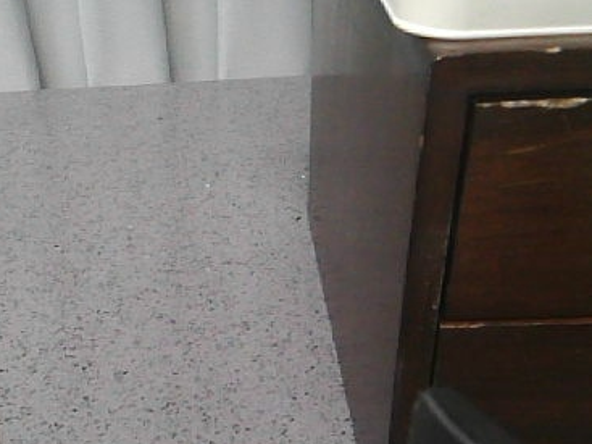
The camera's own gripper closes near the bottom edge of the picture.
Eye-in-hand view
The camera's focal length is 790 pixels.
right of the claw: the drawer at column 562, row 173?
Yes
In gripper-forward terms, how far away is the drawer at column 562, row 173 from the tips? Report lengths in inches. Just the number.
4.9
